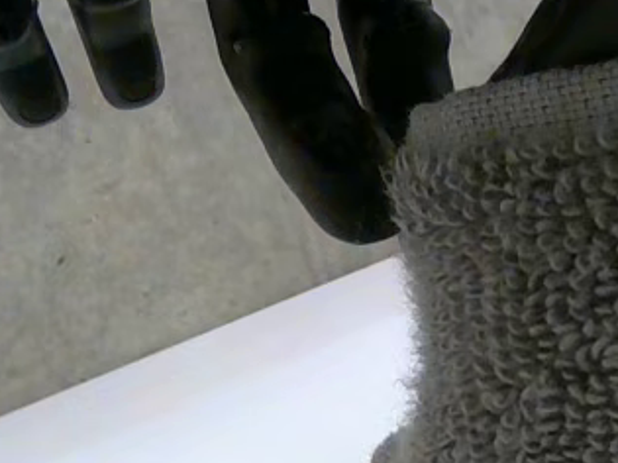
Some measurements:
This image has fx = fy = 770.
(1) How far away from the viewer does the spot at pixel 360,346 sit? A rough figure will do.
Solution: I'd say 20 inches.
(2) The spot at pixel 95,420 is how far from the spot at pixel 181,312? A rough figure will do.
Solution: Estimated: 6 inches.
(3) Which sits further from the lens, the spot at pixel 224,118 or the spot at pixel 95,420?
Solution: The spot at pixel 224,118 lies farther out.
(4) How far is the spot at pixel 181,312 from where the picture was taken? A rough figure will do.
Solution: Depth: 26 inches.
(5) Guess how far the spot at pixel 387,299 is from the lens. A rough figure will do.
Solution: I'd estimate 24 inches.
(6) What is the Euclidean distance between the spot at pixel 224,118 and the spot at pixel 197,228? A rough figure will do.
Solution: Around 4 inches, point to point.
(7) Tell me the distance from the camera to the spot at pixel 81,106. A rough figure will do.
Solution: The camera is 25 inches from the spot at pixel 81,106.
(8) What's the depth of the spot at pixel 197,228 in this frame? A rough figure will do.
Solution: Maybe 26 inches.
